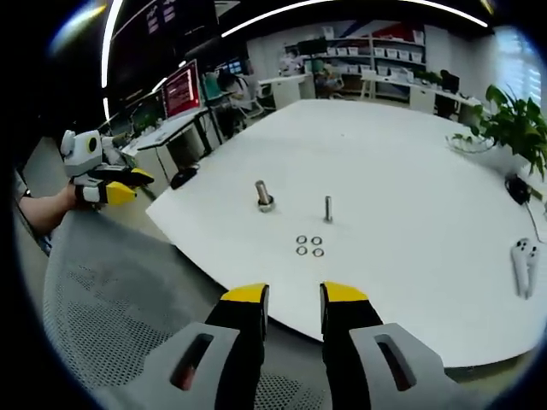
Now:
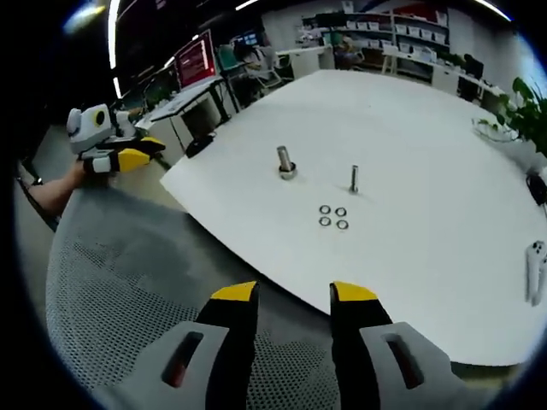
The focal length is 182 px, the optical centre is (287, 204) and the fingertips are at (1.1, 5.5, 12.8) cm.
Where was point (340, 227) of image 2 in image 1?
[316, 255]
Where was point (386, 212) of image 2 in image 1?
[361, 237]
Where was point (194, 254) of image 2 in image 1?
[180, 284]
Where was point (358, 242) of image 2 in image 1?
[336, 266]
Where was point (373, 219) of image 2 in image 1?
[348, 246]
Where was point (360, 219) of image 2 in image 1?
[336, 246]
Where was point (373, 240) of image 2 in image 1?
[349, 265]
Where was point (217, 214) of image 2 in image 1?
[201, 246]
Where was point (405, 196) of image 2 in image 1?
[379, 221]
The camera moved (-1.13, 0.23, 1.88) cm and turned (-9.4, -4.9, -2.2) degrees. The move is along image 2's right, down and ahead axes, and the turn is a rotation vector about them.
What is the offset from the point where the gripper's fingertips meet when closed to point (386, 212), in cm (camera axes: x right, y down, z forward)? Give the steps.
In image 1: (361, 237)
Lens distortion: too large to triangulate
Estimated depth ≈ 26.7 cm
Right of the camera ≈ 16.4 cm
Down from the camera ≈ 1.2 cm
Offset = (right, down, depth) − fingertips = (16.4, 1.2, 26.7) − (1.1, 5.5, 12.8) = (15.3, -4.3, 13.9) cm
Would the fingertips close on that exact spot? no
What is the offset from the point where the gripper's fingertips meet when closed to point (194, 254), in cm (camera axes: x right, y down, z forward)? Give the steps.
In image 1: (180, 284)
Lens distortion: too large to triangulate
Estimated depth ≈ 30.8 cm
Right of the camera ≈ -17.9 cm
Down from the camera ≈ 9.5 cm
Offset = (right, down, depth) − fingertips = (-17.9, 9.5, 30.8) − (1.1, 5.5, 12.8) = (-19.0, 4.0, 18.0) cm
Would the fingertips close on that exact spot? no
